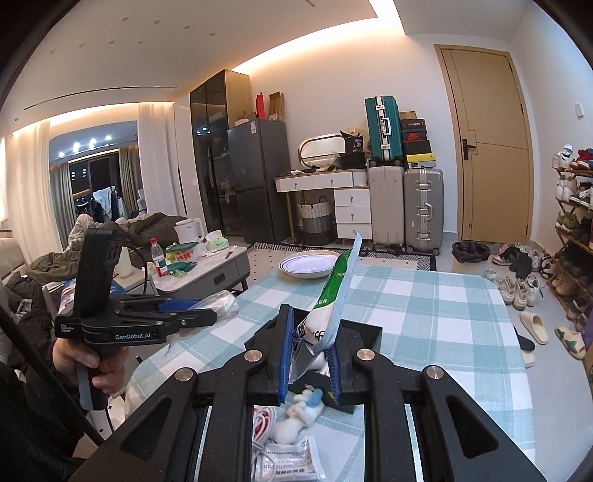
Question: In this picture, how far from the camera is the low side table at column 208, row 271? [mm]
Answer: 1079

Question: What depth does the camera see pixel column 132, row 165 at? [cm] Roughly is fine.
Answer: 341

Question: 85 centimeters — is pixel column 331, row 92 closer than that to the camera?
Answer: no

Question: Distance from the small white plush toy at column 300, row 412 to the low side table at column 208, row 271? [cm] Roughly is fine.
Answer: 98

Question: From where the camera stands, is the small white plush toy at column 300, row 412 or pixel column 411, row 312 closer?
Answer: small white plush toy at column 300, row 412

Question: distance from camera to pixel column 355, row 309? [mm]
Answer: 501

